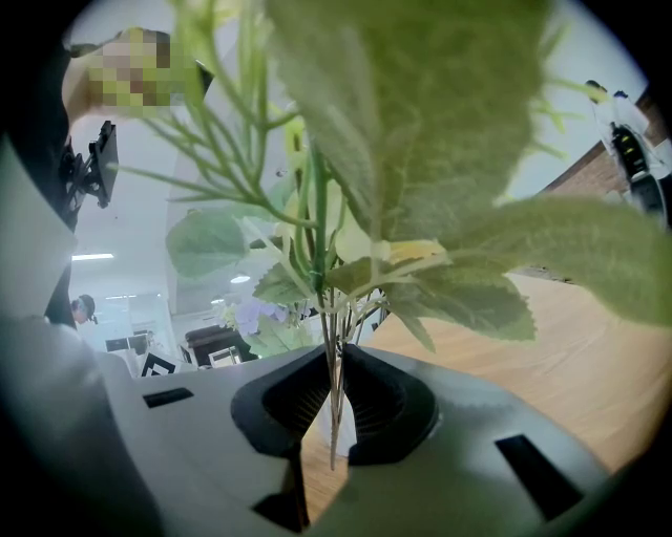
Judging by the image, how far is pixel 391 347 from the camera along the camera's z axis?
1.633ft

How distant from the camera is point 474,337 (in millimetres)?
326

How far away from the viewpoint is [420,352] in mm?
387

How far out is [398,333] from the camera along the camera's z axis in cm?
60.4

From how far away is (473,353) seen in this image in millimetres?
269
